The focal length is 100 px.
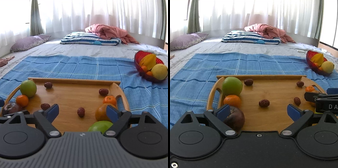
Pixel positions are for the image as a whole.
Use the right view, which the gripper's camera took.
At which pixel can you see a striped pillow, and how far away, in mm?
(252, 38), 1025 mm

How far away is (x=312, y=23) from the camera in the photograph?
1337 millimetres

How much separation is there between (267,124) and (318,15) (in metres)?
2.168

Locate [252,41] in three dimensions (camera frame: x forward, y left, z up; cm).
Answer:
(103.4, 2.7, 48.6)

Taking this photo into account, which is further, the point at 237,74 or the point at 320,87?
the point at 237,74

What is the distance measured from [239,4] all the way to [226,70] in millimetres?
1452

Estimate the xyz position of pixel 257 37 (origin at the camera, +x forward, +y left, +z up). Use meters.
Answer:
(1.034, -0.033, 0.546)

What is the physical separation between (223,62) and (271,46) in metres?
0.649

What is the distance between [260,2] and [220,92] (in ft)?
5.375

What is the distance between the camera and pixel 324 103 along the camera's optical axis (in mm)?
96

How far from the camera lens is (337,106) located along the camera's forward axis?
79 mm

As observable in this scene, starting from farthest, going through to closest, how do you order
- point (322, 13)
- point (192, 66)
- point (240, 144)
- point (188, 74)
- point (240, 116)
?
point (322, 13) > point (192, 66) > point (188, 74) > point (240, 116) > point (240, 144)

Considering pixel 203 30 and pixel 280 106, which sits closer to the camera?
pixel 280 106

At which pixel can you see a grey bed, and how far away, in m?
(221, 46), 0.868 m

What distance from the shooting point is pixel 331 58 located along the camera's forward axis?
2.809 feet

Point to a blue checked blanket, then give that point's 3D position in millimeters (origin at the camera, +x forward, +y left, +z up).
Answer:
[246,64], at (490, 37, 100)

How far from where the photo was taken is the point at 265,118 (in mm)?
230

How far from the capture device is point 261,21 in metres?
1.379

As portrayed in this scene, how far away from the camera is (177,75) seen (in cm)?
36.0

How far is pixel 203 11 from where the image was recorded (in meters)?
1.127
